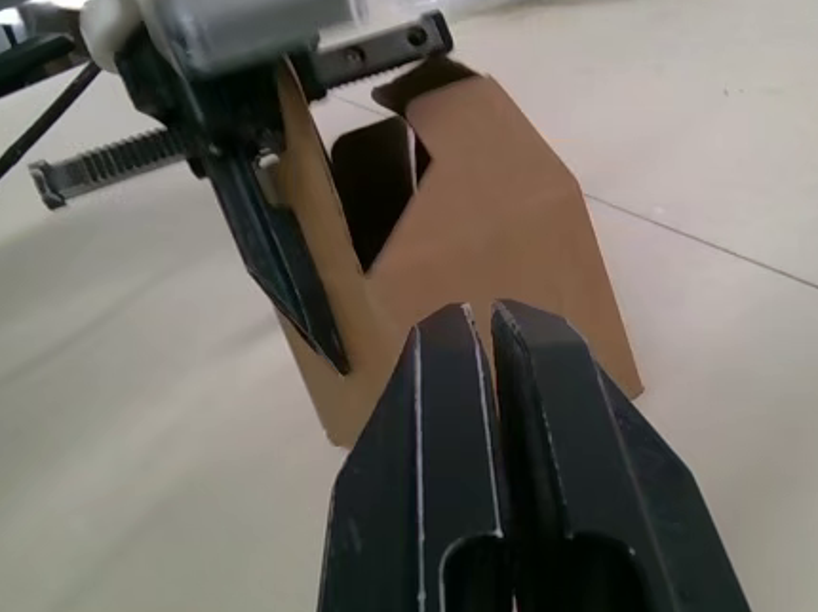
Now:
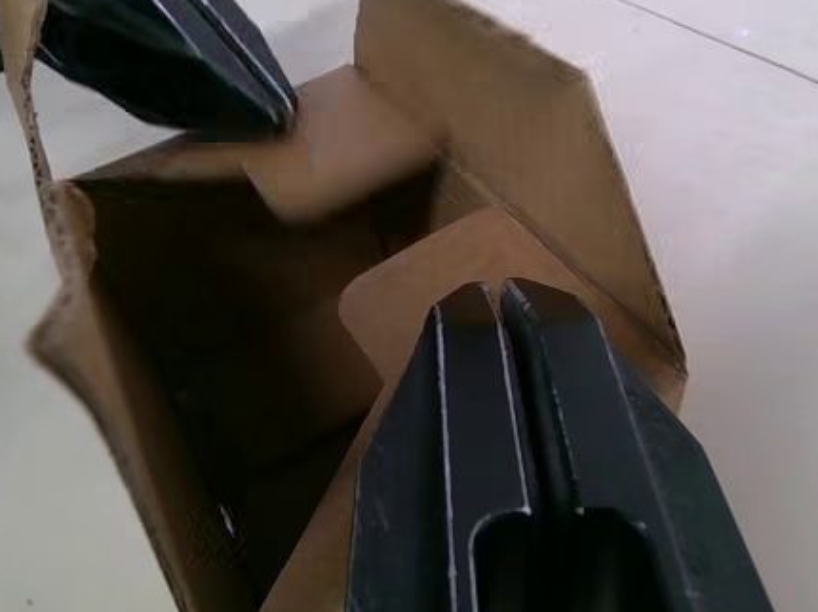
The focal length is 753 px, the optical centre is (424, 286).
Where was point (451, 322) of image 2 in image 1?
on the gripper
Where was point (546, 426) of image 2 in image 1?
on the gripper
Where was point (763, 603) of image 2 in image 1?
on the gripper
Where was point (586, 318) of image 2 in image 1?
on the gripper
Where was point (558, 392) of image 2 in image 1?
on the gripper
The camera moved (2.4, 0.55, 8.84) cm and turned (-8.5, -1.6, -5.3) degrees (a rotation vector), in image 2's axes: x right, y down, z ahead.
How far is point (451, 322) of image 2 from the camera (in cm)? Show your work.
In image 1: it moves with the camera, so can't triangulate
Estimated depth ~ 7.9 cm
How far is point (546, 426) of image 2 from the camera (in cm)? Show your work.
In image 1: it moves with the camera, so can't triangulate
Estimated depth ~ 6.7 cm
